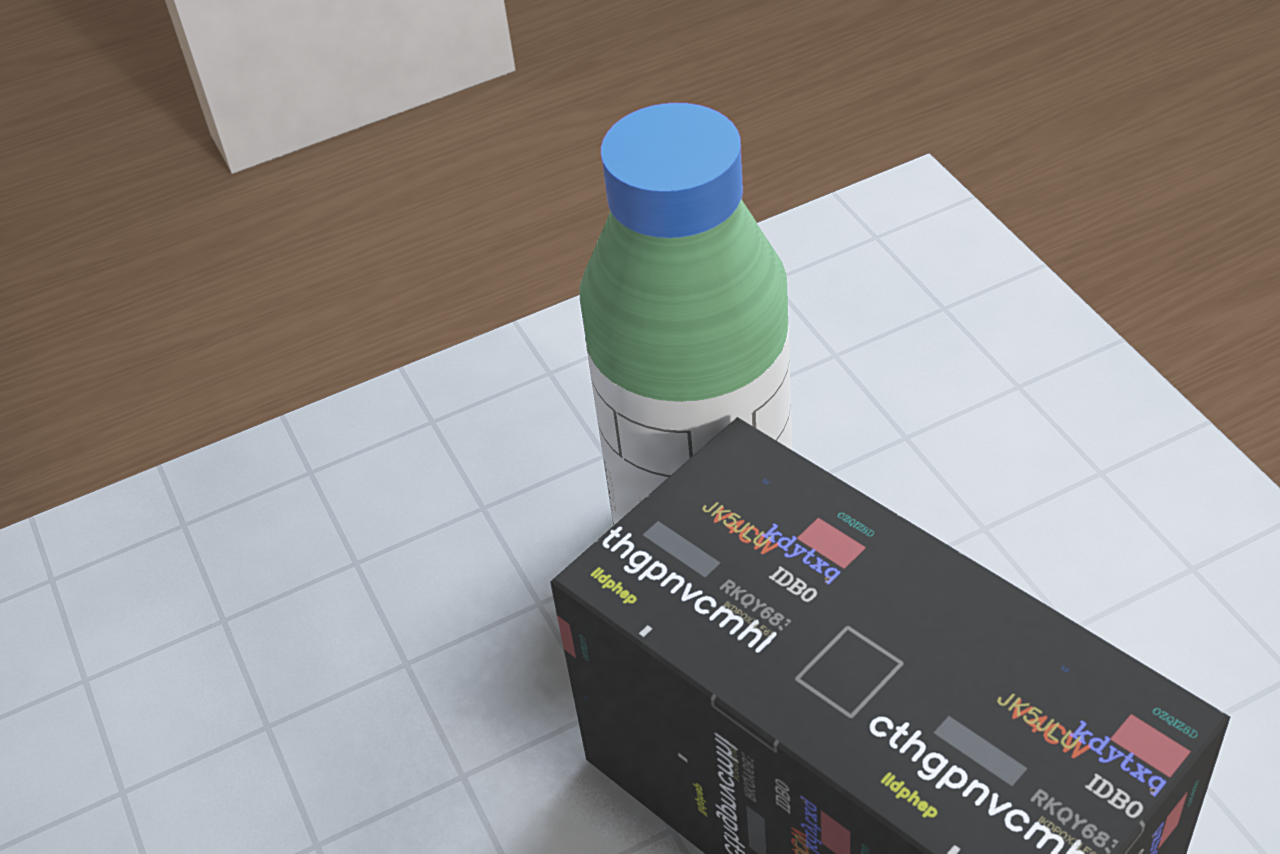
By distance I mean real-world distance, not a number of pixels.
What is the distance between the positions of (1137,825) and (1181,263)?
1.239 metres

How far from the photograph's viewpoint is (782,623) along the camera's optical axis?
34.9cm

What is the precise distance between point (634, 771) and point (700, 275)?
119 mm

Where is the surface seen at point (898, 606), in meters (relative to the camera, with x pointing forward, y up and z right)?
(0.350, -0.037, 0.054)

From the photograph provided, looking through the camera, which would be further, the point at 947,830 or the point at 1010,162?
the point at 1010,162

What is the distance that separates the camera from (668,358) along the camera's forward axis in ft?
1.235

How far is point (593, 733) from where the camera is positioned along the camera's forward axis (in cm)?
40.1

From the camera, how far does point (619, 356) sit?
38.3 centimetres

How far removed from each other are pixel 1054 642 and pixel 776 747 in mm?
61

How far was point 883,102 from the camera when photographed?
5.441 feet

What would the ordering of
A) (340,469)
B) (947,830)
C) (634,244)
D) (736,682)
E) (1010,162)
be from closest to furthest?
1. (947,830)
2. (736,682)
3. (634,244)
4. (340,469)
5. (1010,162)

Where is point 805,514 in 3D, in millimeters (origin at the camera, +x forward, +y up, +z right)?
(368, -19, 36)

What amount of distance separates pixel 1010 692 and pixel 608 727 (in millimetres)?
101

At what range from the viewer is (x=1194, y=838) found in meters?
0.390

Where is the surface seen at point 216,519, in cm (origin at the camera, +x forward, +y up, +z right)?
(48.1, -2.6, -12.1)

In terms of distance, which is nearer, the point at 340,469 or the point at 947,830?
the point at 947,830

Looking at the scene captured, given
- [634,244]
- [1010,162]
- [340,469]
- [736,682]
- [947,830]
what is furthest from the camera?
[1010,162]

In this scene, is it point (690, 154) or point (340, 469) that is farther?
point (340, 469)

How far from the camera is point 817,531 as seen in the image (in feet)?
1.197

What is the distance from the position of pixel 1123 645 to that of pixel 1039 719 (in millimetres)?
108

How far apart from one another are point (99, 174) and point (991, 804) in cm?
153.1

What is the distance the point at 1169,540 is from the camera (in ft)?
1.469

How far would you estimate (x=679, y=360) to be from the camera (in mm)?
376
